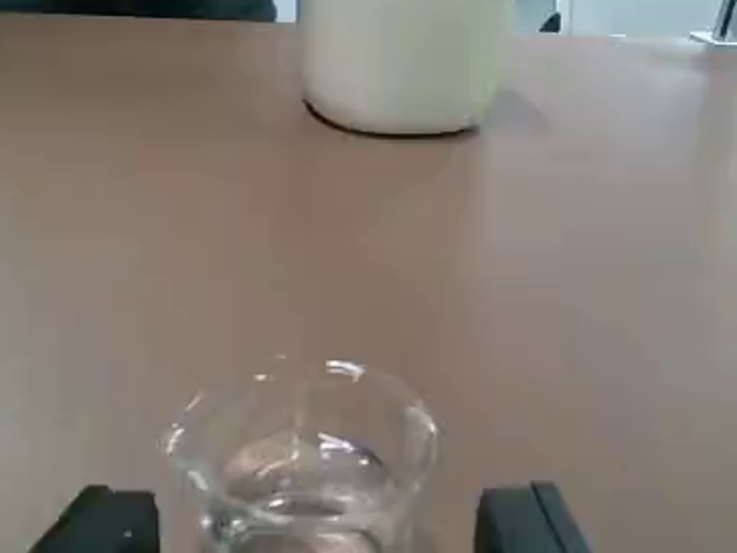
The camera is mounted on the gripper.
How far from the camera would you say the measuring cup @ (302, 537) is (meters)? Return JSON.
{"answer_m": 0.146}
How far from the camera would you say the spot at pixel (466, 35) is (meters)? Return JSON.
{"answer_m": 0.454}
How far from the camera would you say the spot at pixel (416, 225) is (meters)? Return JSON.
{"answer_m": 0.374}
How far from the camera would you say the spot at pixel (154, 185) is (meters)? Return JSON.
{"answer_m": 0.392}
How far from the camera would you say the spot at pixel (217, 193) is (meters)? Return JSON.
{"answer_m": 0.388}
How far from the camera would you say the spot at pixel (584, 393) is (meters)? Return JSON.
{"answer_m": 0.270}
